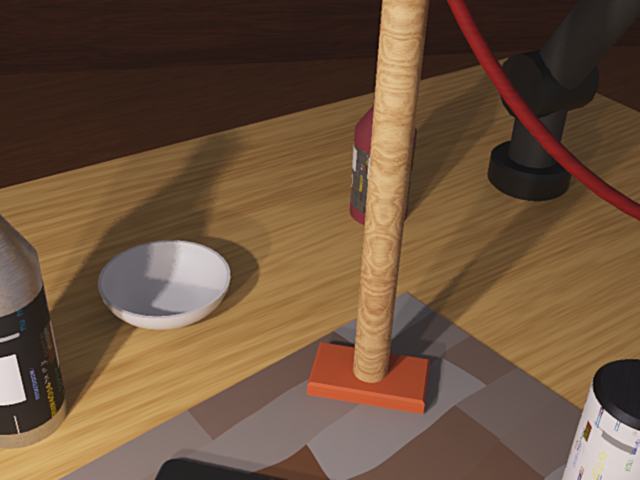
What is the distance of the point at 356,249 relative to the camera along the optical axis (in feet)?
2.765

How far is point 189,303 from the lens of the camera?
29.64 inches

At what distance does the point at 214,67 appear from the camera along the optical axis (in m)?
2.826

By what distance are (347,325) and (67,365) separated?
247 millimetres

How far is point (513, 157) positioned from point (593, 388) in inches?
18.59

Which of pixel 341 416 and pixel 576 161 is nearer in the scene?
pixel 576 161

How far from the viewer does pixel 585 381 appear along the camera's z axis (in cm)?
69.1

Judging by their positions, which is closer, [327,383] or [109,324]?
[327,383]

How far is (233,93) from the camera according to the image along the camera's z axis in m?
2.650

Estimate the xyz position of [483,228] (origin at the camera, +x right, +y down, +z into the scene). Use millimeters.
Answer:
(179, -13, 885)

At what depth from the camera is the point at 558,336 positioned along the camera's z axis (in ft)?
2.424

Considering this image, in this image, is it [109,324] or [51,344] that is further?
[109,324]

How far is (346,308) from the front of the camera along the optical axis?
76.1cm

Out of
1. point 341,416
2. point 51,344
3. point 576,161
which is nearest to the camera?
point 576,161

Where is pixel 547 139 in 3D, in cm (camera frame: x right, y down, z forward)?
(14.7, -6.5, 52.2)

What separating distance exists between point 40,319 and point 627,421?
396mm

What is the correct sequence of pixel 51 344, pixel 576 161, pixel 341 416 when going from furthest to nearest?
1. pixel 341 416
2. pixel 51 344
3. pixel 576 161

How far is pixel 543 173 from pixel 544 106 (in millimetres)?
88

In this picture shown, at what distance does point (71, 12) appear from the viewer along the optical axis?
2.641 m

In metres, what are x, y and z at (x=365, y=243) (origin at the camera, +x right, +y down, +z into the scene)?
(0.033, 0.003, 0.591)

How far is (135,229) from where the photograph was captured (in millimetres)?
859

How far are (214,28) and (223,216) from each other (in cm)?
202.5

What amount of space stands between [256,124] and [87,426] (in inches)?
21.54
